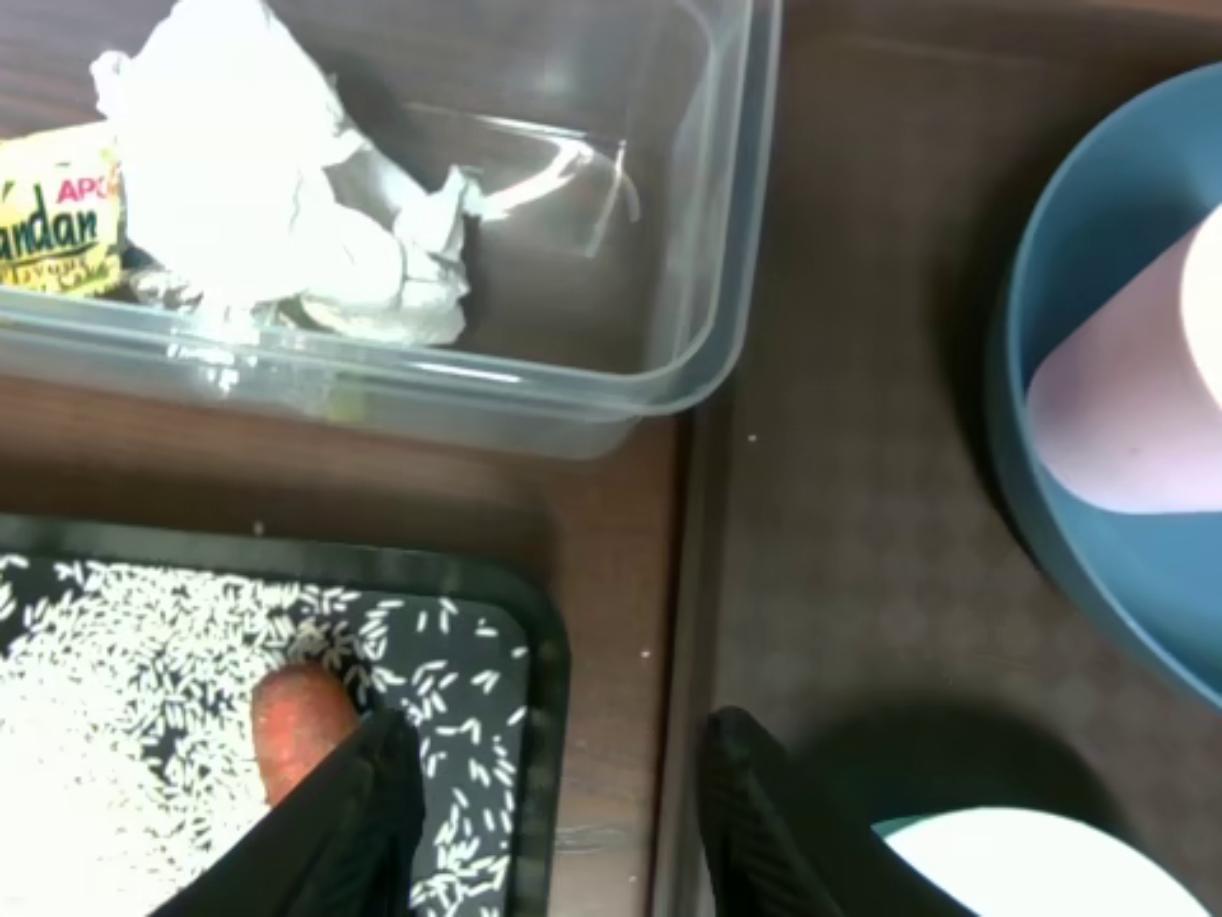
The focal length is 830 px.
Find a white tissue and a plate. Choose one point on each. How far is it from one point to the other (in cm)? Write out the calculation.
White tissue: at (258, 179), depth: about 20.2 cm
Plate: at (1210, 587), depth: about 24.9 cm
Gap in the image plane: about 29.2 cm
Depth gap = 24.9 - 20.2 = 4.7 cm
Distance = sqrt(gap in the image plane^2 + depth gap^2) = sqrt(29.2^2 + 4.7^2) = 29.6 cm
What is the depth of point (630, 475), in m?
0.26
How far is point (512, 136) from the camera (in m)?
0.28
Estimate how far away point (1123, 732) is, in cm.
24.2
